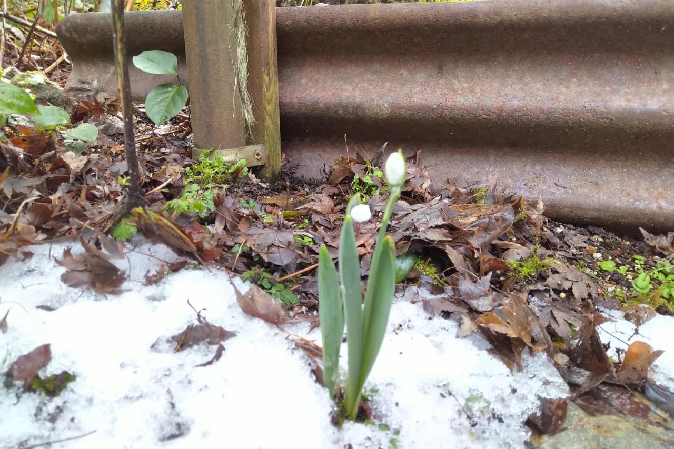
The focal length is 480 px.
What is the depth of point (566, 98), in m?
0.495
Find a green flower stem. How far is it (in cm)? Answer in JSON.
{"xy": [371, 307], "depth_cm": 24.4}
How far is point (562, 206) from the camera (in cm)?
50.7
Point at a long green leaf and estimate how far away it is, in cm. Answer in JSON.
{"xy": [351, 306], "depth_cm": 23.9}
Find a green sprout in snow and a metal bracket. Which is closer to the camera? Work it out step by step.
Green sprout in snow: at (350, 295), depth: about 23.8 cm
Metal bracket: at (238, 154), depth: about 51.4 cm
Comparison: 23.8 < 51.4
Answer: green sprout in snow
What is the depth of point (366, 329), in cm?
24.9
